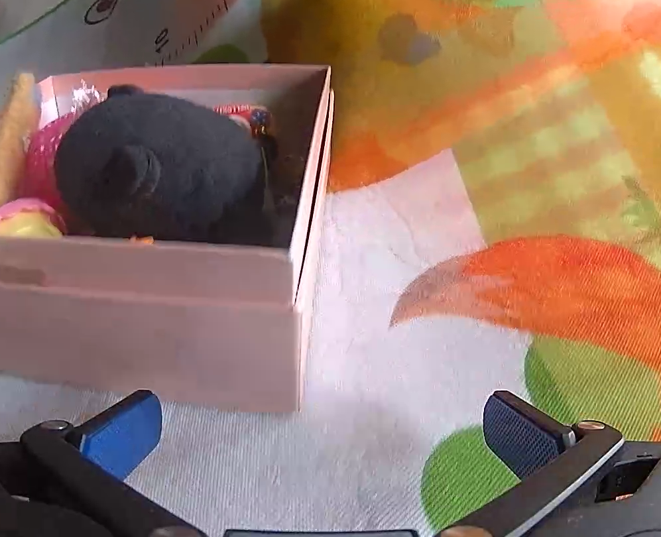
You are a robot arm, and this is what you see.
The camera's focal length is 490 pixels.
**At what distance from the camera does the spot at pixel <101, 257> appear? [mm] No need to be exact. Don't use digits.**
one hundred twenty-six millimetres

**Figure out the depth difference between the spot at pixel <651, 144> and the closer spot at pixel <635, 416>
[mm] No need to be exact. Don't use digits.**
sixty-four millimetres

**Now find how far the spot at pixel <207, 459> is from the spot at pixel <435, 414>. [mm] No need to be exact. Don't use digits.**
eighty millimetres

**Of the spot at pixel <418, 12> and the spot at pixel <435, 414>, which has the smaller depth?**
the spot at pixel <435, 414>

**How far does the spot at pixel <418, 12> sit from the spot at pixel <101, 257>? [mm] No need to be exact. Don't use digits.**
two hundred forty-nine millimetres

